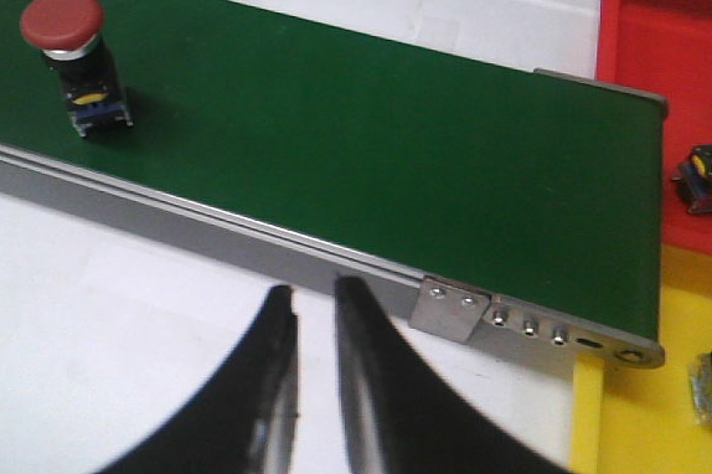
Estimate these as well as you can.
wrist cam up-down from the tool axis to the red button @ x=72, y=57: 15 mm up.
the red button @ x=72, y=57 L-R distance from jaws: 116 mm to the left.
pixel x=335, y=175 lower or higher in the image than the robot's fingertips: Higher.
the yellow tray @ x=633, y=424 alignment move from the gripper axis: 165 mm to the right and 172 mm down.
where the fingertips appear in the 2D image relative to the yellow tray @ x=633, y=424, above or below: Above.
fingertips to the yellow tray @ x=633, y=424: 287 mm.
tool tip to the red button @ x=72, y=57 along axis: 189 mm.
